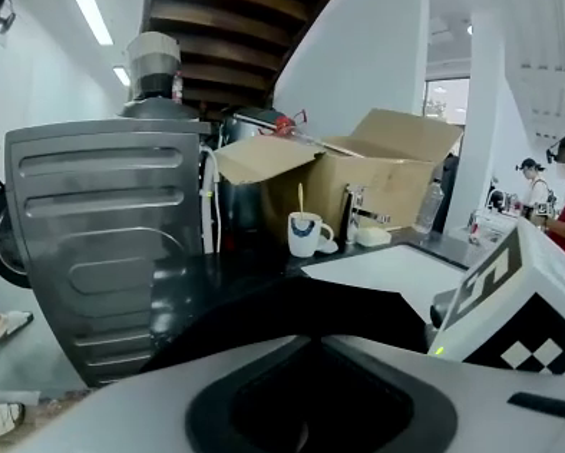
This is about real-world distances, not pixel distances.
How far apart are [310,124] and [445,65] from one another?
5118 millimetres

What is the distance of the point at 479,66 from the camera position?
106.1 cm

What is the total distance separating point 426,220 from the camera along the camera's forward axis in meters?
0.77

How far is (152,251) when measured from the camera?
21.77 inches

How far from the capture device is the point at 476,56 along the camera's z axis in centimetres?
105.6

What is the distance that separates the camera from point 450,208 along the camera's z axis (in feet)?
4.90

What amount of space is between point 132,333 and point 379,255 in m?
0.78

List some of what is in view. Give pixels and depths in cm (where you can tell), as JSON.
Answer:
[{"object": "grey machine", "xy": [108, 234]}, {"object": "cardboard box", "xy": [367, 168], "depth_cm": 59.4}]

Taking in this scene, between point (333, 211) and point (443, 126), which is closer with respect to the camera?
point (333, 211)

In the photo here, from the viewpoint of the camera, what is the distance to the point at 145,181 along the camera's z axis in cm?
49.7

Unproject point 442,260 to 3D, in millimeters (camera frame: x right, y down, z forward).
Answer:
(486, 106, 549)

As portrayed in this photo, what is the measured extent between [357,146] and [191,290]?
3.491 feet

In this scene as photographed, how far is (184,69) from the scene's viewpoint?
172.6 cm

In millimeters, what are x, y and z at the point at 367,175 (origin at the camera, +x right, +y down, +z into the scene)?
(252, -155, 605)

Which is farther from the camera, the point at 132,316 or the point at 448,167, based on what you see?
the point at 448,167

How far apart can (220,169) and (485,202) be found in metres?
2.01

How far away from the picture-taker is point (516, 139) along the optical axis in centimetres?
268.9

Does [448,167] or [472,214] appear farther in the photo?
[448,167]
